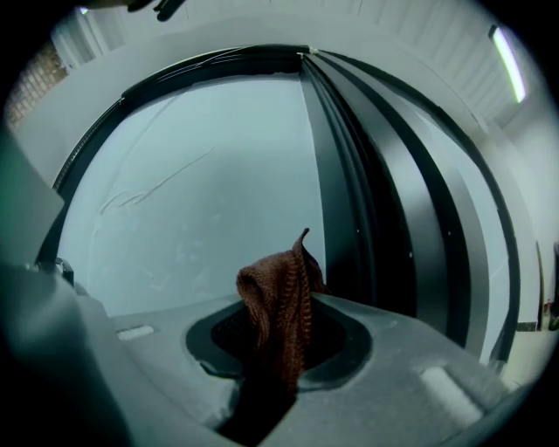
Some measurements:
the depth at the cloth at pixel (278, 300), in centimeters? 7.8 centimeters
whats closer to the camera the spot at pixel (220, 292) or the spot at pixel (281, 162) the spot at pixel (220, 292)
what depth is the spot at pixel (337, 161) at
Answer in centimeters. 11.2 centimeters
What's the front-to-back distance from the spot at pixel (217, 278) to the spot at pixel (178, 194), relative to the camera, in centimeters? 2.9 centimeters
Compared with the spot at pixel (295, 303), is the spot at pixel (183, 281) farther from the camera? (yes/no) yes
